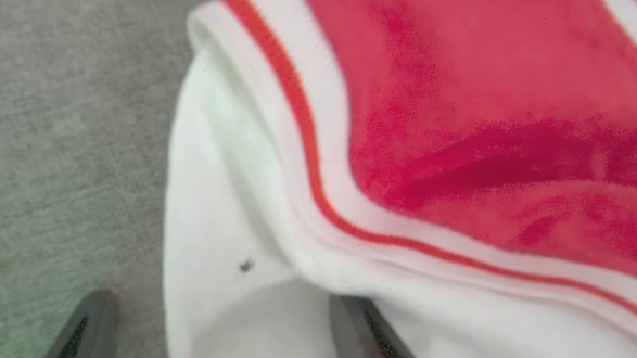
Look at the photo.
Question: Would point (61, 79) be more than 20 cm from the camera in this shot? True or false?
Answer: false

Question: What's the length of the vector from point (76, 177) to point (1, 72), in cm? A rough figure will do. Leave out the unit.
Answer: 3

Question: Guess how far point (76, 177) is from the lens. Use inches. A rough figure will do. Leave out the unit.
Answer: 4

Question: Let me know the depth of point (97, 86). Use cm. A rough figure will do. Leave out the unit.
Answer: 12

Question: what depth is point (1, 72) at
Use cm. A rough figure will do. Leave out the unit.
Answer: 11

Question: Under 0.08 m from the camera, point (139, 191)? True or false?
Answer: false

